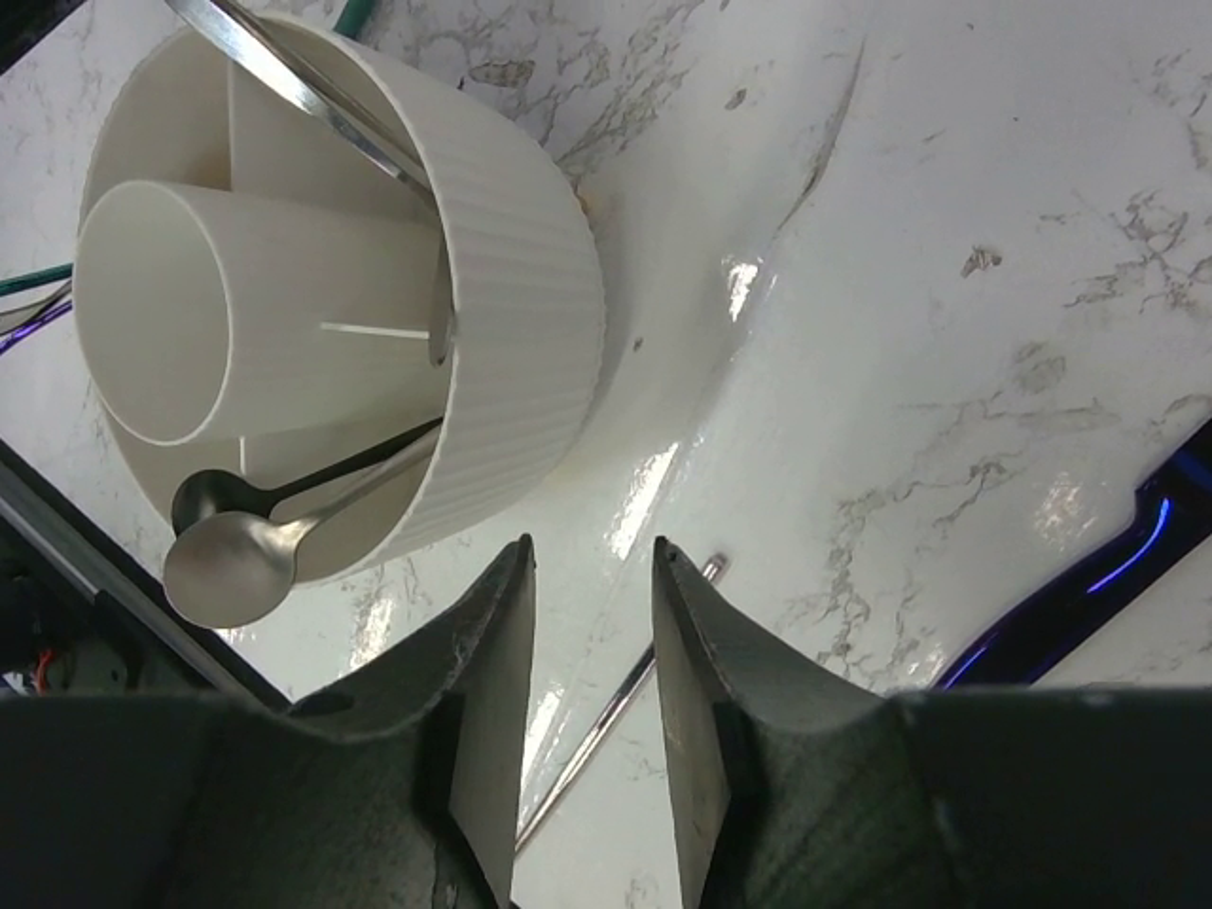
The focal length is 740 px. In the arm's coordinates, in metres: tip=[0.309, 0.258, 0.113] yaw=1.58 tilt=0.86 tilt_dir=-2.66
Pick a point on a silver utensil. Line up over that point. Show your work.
Silver utensil: at (230, 569)
Spot straight below the gripper: (740, 486)
Offset right in the picture ≈ -0.099 m
Offset up in the picture ≈ -0.012 m
Picture right, in the arm's axes = (cos(yaw), sin(yaw)) = (cos(1.58), sin(1.58)) = (-0.009, 1.000)
Picture up, in the arm's axes = (-sin(yaw), cos(yaw)) = (-1.000, -0.009)
Move = offset right * picture right + offset up * picture up = -0.099 * (-0.009, 1.000) + (-0.012) * (-1.000, -0.009) = (0.013, -0.099) m
Goal = tip + move = (0.309, 0.258) + (0.013, -0.099) = (0.322, 0.159) m
Distance to move = sqrt(0.013^2 + (-0.099)^2) = 0.100 m
Lined up before the move (within 0.02 m)? 0.100 >= 0.02, so no
